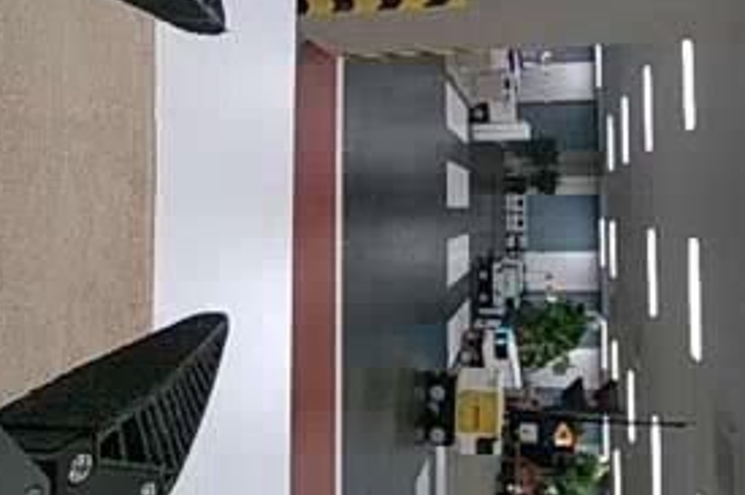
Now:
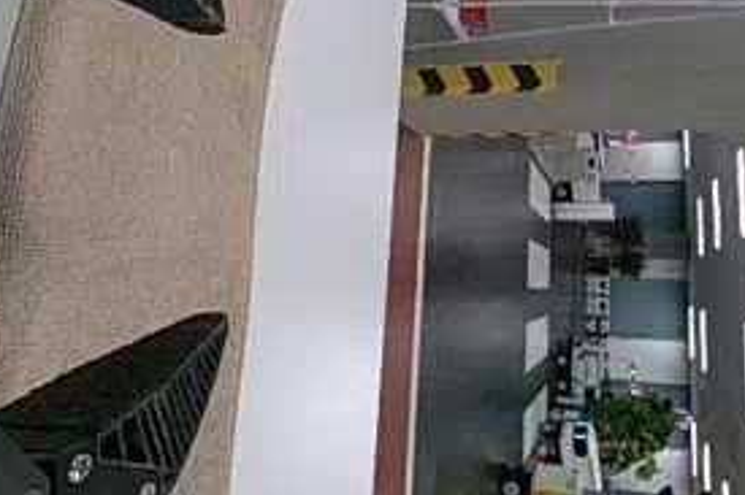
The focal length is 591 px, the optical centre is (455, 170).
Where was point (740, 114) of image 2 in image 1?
[641, 29]
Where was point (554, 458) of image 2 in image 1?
[477, 362]
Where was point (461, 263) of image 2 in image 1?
[380, 186]
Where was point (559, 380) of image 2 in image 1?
[481, 292]
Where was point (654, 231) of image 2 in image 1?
[568, 149]
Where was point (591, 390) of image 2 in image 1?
[511, 300]
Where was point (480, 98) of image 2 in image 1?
[390, 15]
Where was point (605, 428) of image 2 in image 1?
[524, 334]
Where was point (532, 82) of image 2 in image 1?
out of view
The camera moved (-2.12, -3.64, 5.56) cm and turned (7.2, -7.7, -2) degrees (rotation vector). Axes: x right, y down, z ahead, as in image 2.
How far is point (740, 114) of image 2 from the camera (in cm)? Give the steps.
In image 1: (641, 29)
Lens distortion: small
Without the rotation = (641, 29) rotated by (-7.2, 7.7, 2) degrees = (731, 108)
Disparity in x = 731 - 740 = -9 px, too small to triangulate
Depth by eye ≈ 251.9 cm
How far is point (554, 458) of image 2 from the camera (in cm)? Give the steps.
In image 1: (477, 362)
Lens distortion: small
Without the rotation = (477, 362) rotated by (-7.2, 7.7, 2) degrees = (552, 454)
Disparity in y = 454 - 458 = -4 px, too small to triangulate
Depth by eye ≈ 684.0 cm
